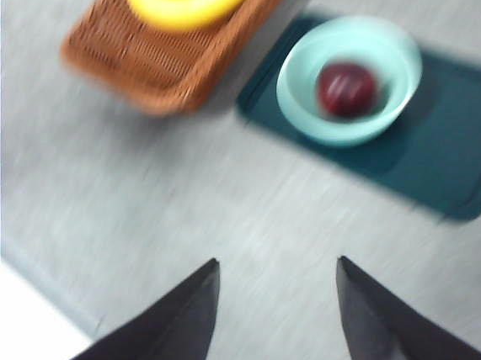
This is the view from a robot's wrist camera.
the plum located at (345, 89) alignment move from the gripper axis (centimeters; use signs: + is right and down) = (6.1, -2.4)
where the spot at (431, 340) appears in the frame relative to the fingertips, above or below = below
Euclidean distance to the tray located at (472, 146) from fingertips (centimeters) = 29.0
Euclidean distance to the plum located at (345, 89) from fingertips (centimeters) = 24.9
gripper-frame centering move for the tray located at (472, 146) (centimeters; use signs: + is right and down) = (17.7, 2.6)
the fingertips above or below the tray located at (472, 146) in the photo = below
